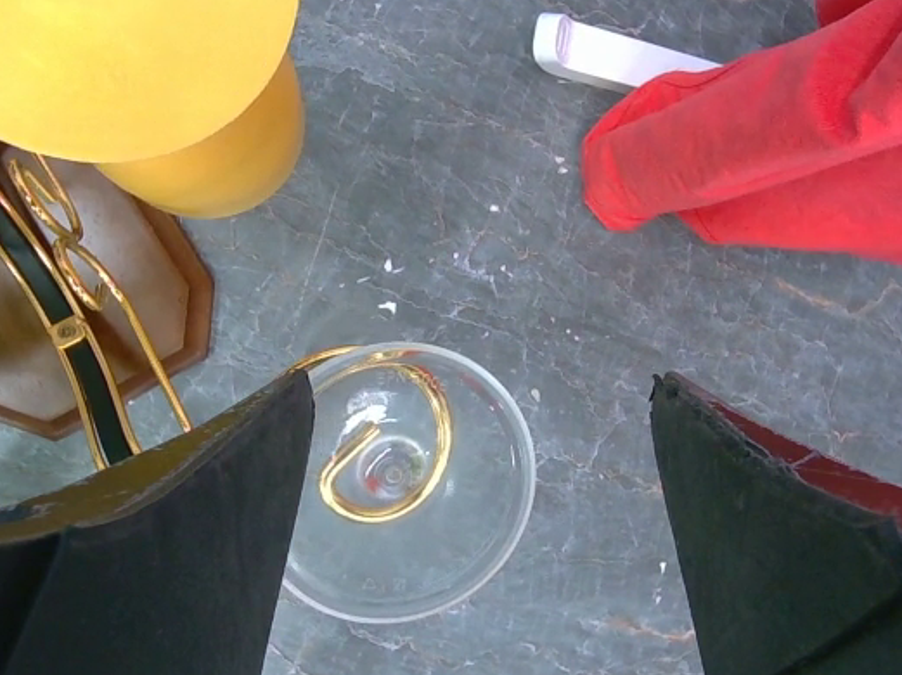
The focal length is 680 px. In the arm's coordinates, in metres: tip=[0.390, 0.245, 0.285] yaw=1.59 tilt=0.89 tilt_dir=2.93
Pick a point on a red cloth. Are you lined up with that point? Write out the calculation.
Red cloth: pixel (878, 135)
Spot straight below the gripper: (360, 334)
Error right in the picture: about 0.125 m
Error up in the picture: about 0.070 m
Picture right, in the arm's axes = (cos(yaw), sin(yaw)) = (cos(1.59), sin(1.59)) = (-0.019, 1.000)
Picture up, in the arm's axes = (-sin(yaw), cos(yaw)) = (-1.000, -0.019)
Move = error right * picture right + error up * picture up = 0.125 * (-0.019, 1.000) + 0.070 * (-1.000, -0.019) = (-0.072, 0.124) m
Goal = tip + move = (0.390, 0.245) + (-0.072, 0.124) = (0.318, 0.369) m
Distance to move = sqrt((-0.072)^2 + 0.124^2) = 0.143 m
Lined up (within 0.02 m)? 0.143 >= 0.02, so no
